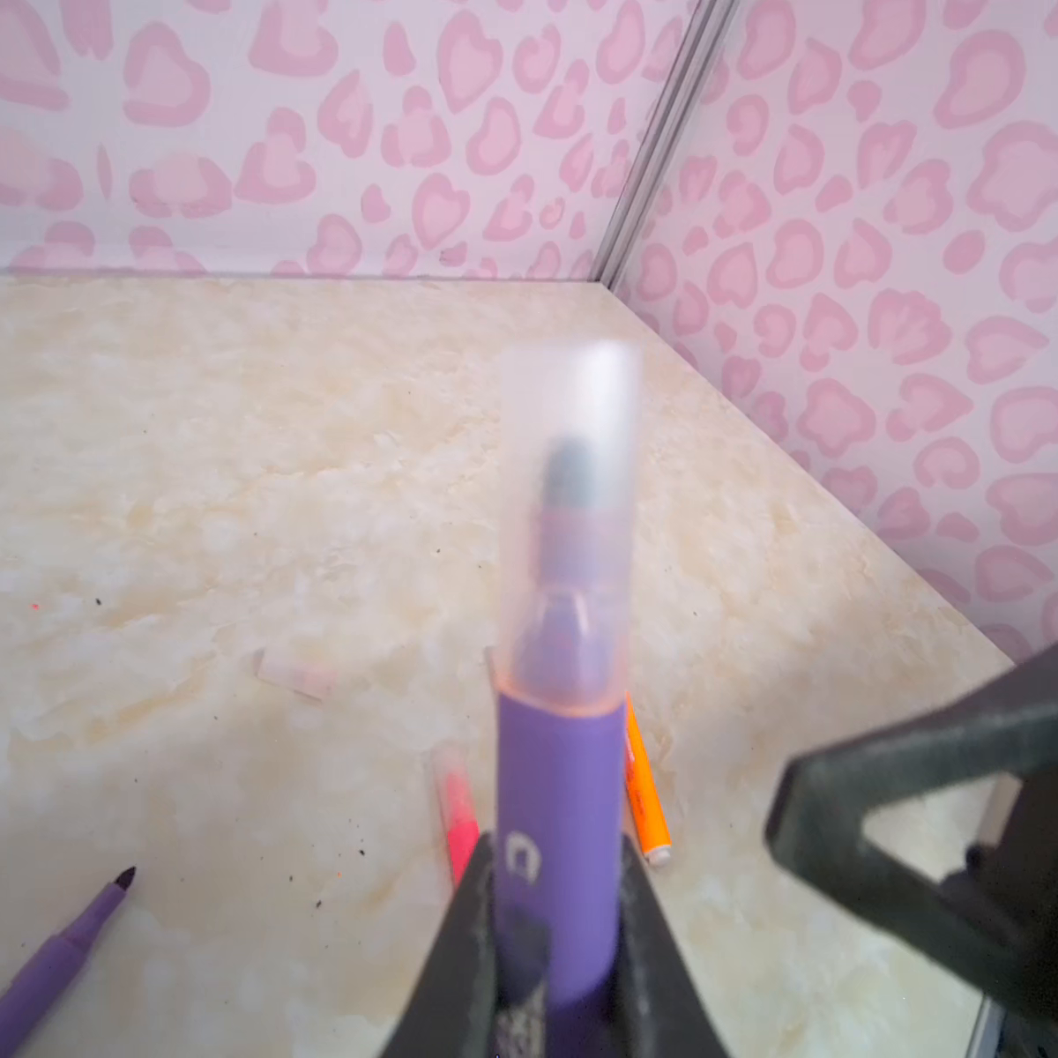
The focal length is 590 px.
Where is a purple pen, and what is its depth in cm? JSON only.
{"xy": [539, 769], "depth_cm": 6.4}
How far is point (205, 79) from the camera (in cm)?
45.1
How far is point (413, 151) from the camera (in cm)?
58.8
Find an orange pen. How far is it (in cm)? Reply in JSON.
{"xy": [662, 853], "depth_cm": 30.8}
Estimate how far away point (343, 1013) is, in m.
0.230
